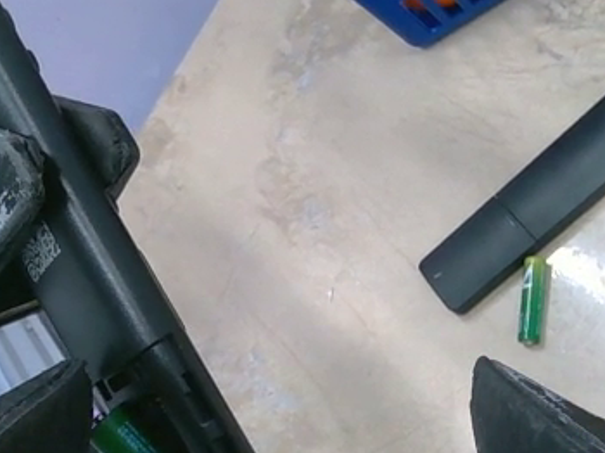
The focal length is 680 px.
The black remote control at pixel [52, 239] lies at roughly 0.142 meters from the camera.
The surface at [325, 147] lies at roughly 0.466 meters from the camera.
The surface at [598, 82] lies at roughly 0.364 meters from the camera.
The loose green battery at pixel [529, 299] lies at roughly 0.333 meters from the camera.
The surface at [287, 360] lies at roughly 0.420 meters from the camera.
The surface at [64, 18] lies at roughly 0.564 meters from the camera.
